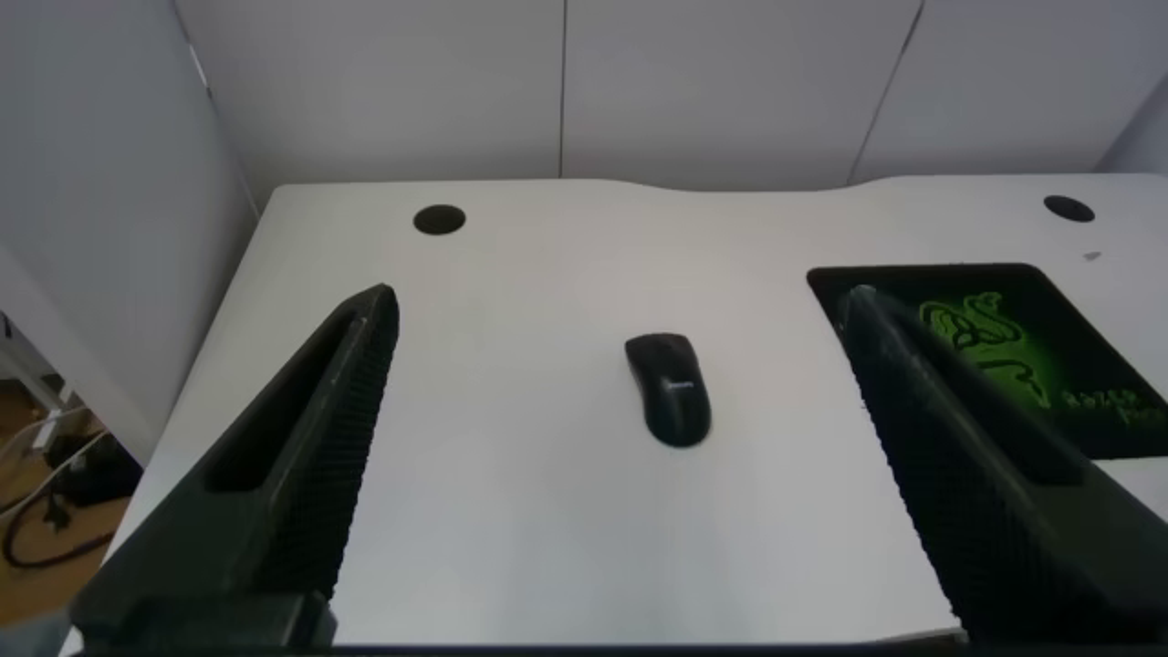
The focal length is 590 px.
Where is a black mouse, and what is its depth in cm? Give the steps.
Position in the image: (663, 358)
Opposite edges: (655, 334), (688, 445)
Size in pixels = sqrt((688 - 655)^2 + (445 - 334)^2) = 116 px
True size: about 10.2 cm
Distance from the camera = focal length * true size / size in pixels = 590 * 10.2 / 116 = 51.9 cm
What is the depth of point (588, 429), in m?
0.482
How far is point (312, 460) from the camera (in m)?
0.082
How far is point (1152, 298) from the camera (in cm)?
63.4
